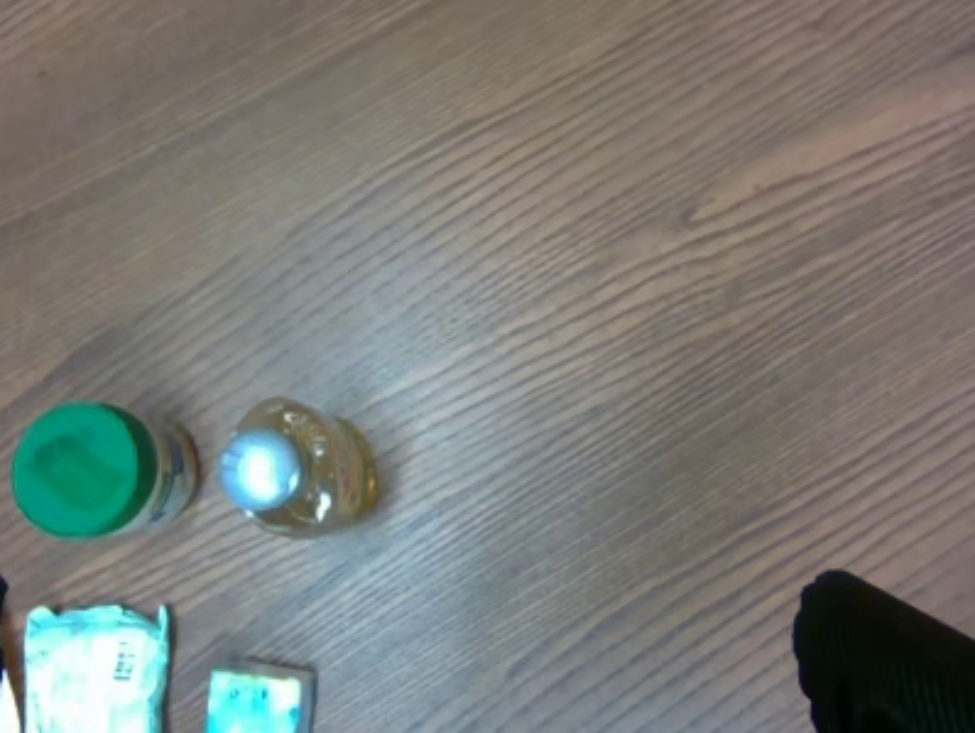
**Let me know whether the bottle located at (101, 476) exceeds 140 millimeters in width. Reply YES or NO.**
NO

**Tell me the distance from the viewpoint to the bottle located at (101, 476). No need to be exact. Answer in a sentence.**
Its depth is about 385 millimeters.

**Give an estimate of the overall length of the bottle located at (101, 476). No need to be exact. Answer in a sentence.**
That's around 93 millimeters.

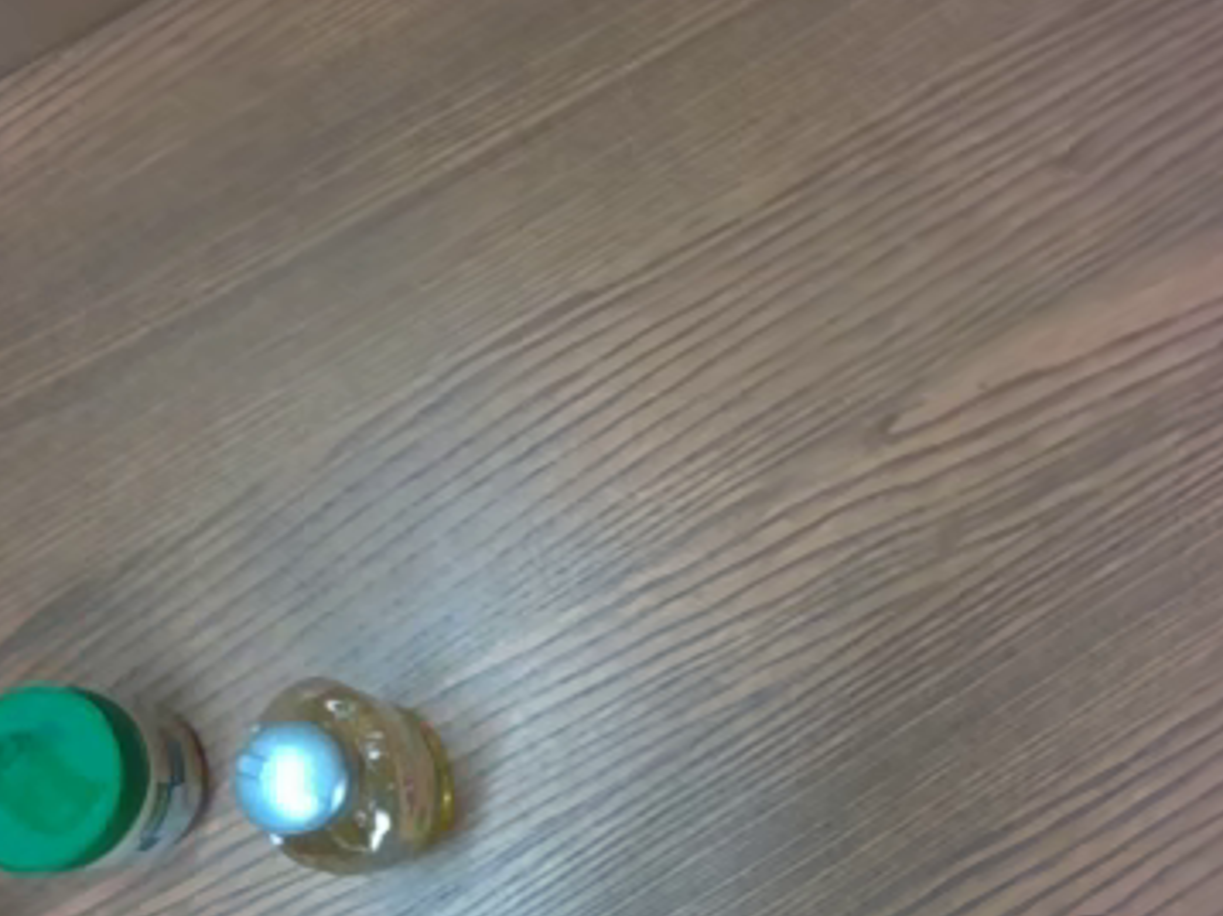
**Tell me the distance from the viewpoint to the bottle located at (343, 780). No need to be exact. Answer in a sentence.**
Its depth is about 367 millimeters.

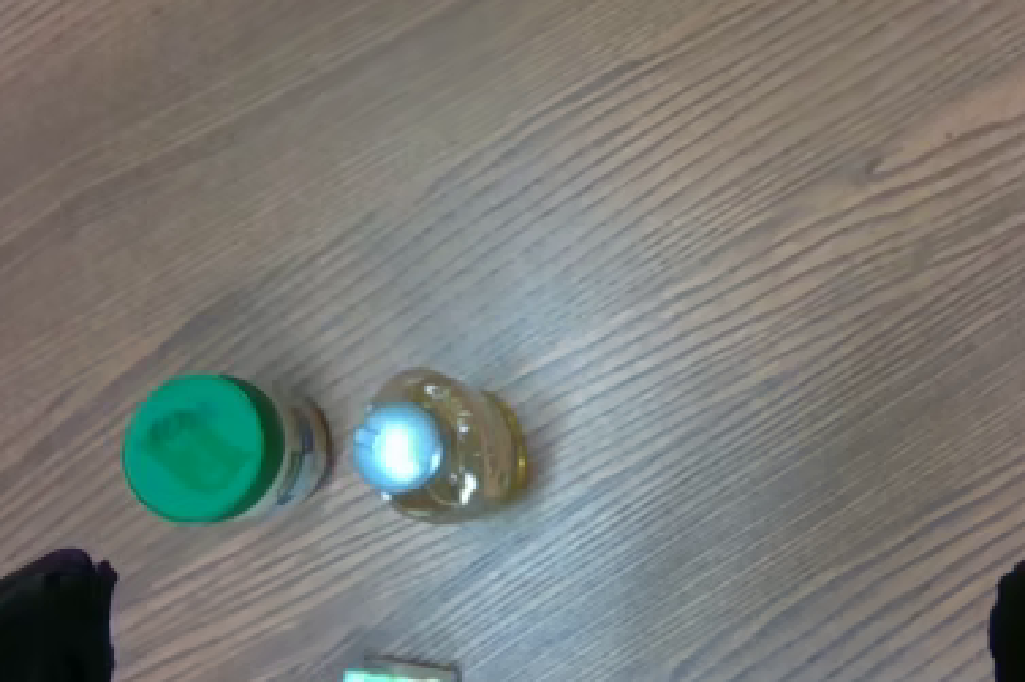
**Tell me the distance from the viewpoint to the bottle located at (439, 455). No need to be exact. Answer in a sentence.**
Its depth is about 371 millimeters.

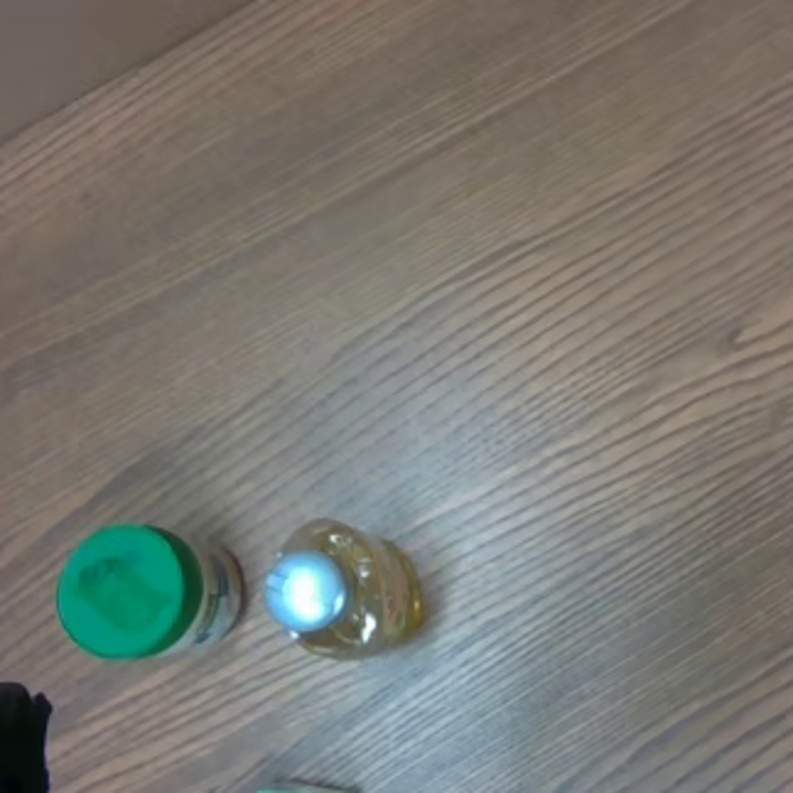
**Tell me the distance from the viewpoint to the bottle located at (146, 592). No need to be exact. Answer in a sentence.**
Its depth is about 386 millimeters.

